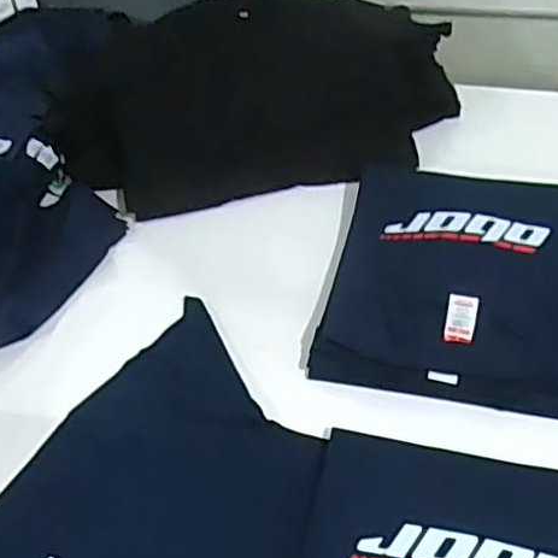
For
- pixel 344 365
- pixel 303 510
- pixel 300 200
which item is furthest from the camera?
pixel 300 200

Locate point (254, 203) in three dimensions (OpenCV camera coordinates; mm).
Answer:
(-35, -110, 995)

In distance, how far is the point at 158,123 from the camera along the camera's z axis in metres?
1.034

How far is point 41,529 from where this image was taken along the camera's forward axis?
0.669 meters

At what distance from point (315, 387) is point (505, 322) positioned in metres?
0.218

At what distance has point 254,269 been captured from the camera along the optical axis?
896 millimetres

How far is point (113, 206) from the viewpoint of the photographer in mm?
1003

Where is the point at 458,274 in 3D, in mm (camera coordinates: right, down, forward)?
(211, -6, 804)

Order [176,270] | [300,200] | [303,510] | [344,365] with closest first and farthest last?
[303,510]
[344,365]
[176,270]
[300,200]

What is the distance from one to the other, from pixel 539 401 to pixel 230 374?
1.086ft

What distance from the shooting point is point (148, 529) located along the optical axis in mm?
663

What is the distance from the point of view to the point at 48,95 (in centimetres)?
101.6

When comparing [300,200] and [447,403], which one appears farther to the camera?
[300,200]

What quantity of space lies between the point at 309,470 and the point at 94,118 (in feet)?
2.056

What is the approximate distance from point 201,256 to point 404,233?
26.7 cm

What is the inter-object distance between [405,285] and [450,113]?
0.396 metres

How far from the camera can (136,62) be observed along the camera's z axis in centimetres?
104.3

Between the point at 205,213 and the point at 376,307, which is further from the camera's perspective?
the point at 205,213

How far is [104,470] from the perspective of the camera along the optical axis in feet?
2.308

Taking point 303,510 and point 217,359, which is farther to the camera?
point 217,359

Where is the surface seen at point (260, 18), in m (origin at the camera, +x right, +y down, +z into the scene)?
(-0.028, -0.399, 1.048)

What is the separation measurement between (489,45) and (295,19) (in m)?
0.429

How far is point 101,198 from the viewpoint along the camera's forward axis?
1.007 metres
